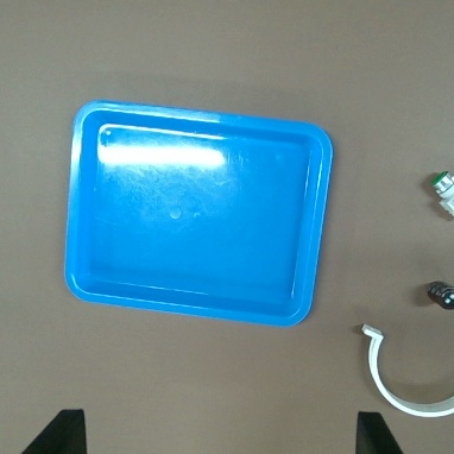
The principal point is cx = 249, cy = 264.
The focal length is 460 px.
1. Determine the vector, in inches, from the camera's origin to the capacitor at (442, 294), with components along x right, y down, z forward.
9.7, 1.5, 23.1
